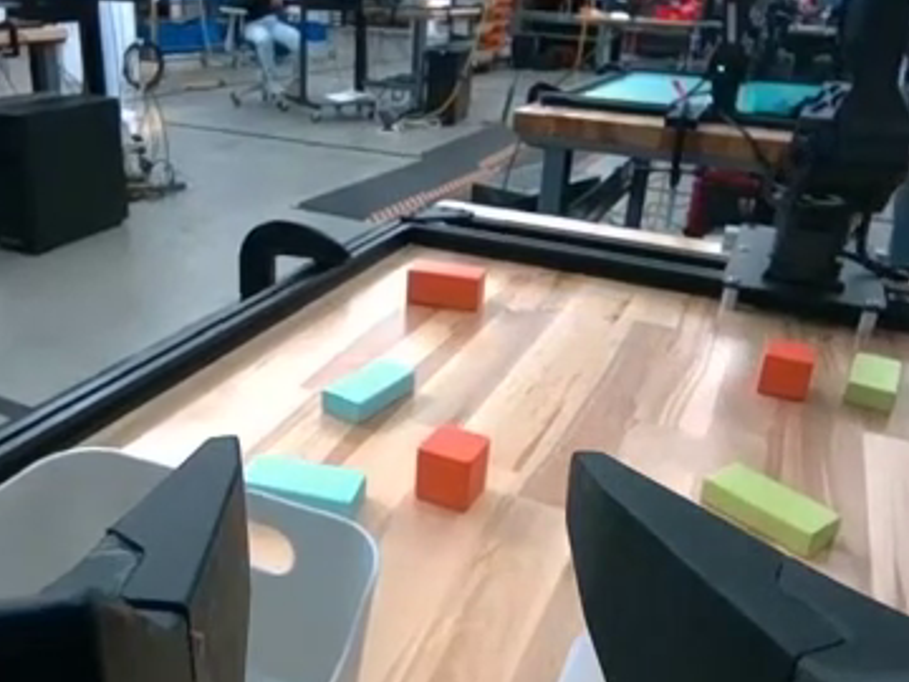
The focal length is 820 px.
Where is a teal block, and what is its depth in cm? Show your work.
Pixel: (374, 385)
Edges: (326, 414), (411, 368)
Apparent size = sqrt((411 - 326)^2 + (414 - 368)^2) = 97 px
Real size: about 6.4 cm
Distance from the camera = focal length * real size / apparent size = 820 * 6.4 / 97 = 54.1 cm
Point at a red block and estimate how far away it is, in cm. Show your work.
Pixel: (453, 453)
Edges: (447, 507), (457, 427)
Apparent size = sqrt((457 - 447)^2 + (507 - 427)^2) = 81 px
Real size: about 4.2 cm
Distance from the camera = focal length * real size / apparent size = 820 * 4.2 / 81 = 42.5 cm
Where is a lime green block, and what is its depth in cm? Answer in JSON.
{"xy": [751, 498], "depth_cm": 41.4}
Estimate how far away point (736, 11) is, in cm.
158.0
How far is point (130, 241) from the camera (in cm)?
342.4
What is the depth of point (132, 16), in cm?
411.5
